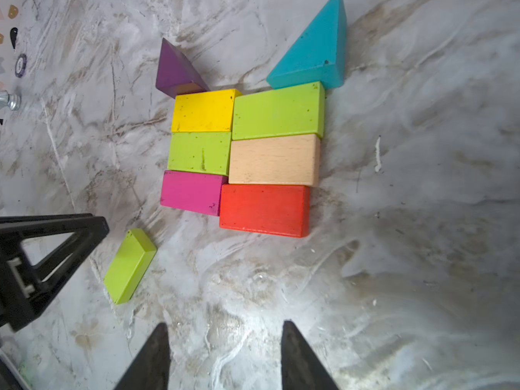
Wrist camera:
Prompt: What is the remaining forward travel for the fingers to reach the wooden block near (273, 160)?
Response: around 95 millimeters

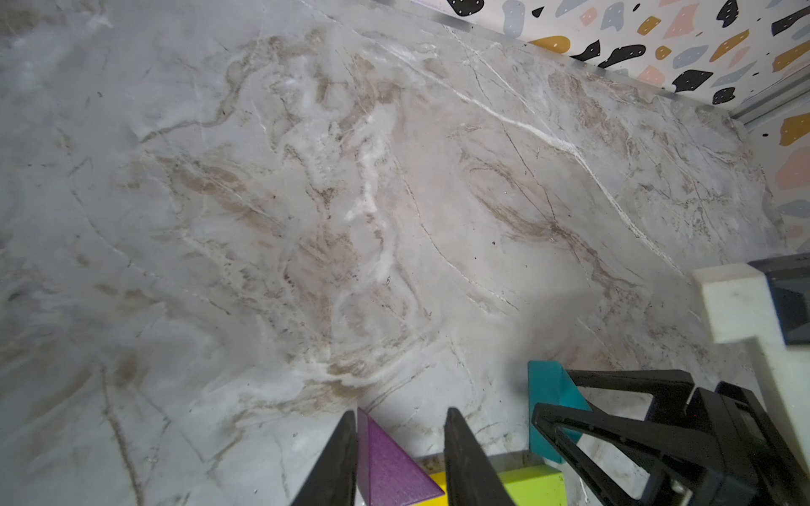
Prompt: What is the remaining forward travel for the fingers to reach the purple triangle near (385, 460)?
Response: around 23 millimeters

